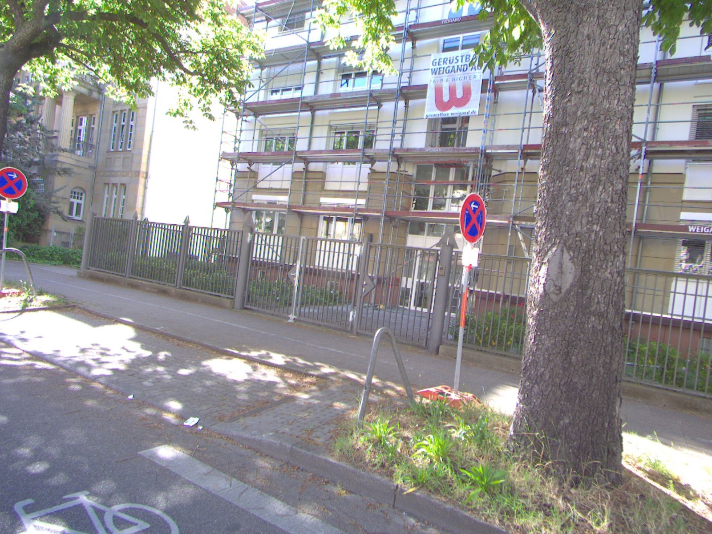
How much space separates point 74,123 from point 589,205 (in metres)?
32.9

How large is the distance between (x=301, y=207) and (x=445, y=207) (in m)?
5.36

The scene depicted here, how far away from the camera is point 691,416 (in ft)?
19.2

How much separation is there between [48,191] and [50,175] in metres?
0.84

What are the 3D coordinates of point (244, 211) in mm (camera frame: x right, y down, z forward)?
(-4739, -2295, 19251)

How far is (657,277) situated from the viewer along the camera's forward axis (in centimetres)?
650

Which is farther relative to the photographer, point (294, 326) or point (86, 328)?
point (294, 326)

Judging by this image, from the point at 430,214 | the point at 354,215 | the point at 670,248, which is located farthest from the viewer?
the point at 354,215

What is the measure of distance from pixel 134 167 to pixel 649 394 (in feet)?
84.2

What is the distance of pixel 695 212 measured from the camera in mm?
10934

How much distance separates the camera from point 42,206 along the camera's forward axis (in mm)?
23333

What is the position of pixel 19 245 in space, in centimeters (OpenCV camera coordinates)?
(-1650, -97, 2274)

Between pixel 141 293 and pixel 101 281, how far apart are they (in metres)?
2.62

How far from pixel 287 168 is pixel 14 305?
11.7 meters

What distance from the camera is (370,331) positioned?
402 inches

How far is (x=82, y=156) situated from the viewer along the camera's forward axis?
92.0 feet

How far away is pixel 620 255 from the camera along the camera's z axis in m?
3.06

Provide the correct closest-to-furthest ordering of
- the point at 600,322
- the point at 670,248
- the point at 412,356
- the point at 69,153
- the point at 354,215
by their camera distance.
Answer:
the point at 600,322
the point at 412,356
the point at 670,248
the point at 354,215
the point at 69,153

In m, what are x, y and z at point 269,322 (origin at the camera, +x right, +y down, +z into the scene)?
(-1.93, 1.22, 10.02)

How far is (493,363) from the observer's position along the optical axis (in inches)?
301

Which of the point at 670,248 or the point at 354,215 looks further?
the point at 354,215

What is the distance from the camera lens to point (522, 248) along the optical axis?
1325 centimetres

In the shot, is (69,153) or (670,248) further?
(69,153)
